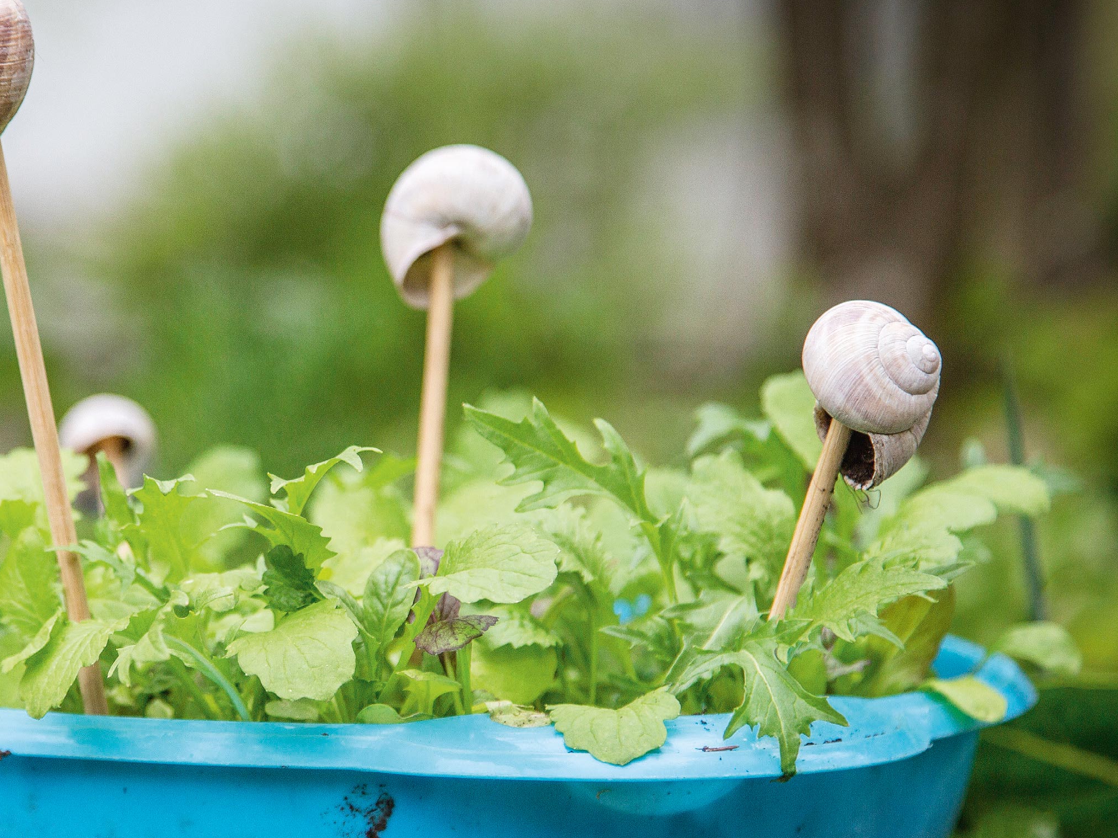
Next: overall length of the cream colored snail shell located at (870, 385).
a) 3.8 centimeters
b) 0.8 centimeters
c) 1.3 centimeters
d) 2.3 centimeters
a
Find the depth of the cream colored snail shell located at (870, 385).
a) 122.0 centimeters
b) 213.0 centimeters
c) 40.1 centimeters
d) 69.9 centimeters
c
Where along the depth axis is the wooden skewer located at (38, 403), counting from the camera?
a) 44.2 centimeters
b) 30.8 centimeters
a
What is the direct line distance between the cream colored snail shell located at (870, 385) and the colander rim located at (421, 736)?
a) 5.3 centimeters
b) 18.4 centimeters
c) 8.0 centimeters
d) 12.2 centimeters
d
